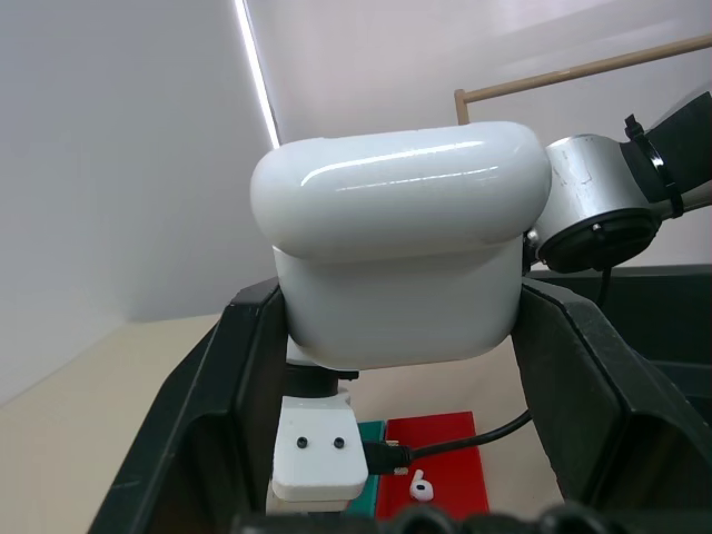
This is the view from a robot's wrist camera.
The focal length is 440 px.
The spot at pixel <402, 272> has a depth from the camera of 3.3 in.
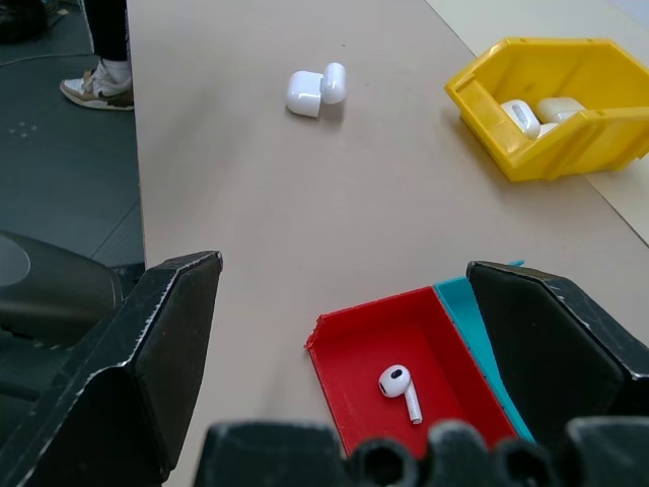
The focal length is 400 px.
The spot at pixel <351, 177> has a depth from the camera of 12.4 in.
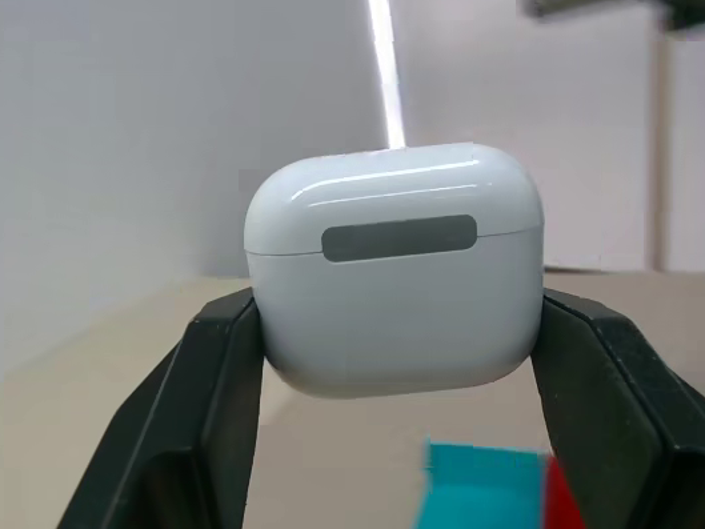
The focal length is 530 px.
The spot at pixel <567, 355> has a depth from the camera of 3.3 in.
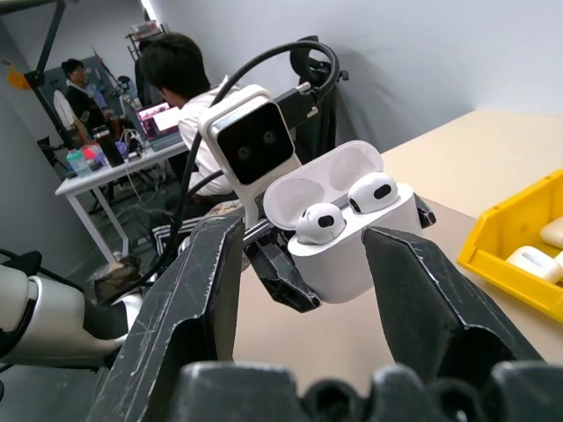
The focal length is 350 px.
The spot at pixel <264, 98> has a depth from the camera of 7.5 in.
